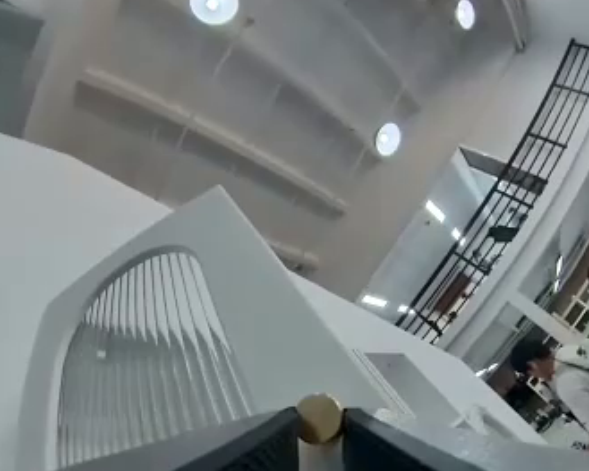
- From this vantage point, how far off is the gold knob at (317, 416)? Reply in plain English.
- The depth is 0.09 m.
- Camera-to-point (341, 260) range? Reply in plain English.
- I'd say 6.27 m.
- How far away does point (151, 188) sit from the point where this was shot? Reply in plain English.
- Somewhere near 4.36 m.
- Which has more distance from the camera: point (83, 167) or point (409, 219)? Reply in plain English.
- Point (409, 219) is more distant.
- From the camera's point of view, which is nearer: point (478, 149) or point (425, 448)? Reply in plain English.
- Going with point (425, 448).
